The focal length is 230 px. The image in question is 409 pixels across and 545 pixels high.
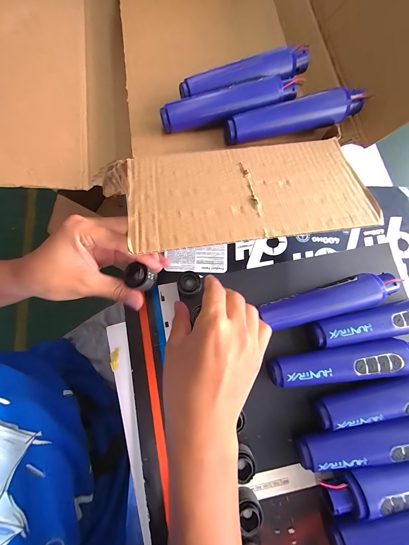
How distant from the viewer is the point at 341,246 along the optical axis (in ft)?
1.020

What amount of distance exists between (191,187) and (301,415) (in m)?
0.285

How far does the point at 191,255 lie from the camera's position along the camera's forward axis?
30.6 centimetres

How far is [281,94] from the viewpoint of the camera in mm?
284

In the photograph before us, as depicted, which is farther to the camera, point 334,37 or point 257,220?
point 334,37

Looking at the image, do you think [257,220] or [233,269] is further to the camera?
[233,269]

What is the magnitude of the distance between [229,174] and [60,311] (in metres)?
1.106

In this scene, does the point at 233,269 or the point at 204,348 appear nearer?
the point at 204,348

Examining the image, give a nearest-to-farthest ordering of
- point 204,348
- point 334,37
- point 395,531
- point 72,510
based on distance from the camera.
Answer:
point 204,348 → point 395,531 → point 72,510 → point 334,37

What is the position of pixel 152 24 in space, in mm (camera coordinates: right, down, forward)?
(-78, -372, 342)

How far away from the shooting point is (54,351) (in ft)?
1.393

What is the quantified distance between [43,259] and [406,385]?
399 millimetres

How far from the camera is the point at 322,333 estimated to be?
0.861 ft

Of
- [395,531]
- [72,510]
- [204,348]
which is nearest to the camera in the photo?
[204,348]

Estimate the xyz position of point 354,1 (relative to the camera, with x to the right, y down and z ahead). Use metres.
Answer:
(0.210, -0.380, 0.321)

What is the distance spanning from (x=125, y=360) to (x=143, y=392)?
0.042 meters

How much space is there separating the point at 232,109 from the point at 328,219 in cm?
18.5

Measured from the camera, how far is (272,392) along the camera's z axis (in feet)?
0.925

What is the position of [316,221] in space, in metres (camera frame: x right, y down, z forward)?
(0.107, -0.048, 0.218)

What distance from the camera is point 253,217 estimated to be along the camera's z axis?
8.71 inches

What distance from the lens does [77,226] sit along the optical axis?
21.8 cm

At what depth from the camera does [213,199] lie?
0.229 meters

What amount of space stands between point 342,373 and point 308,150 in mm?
254
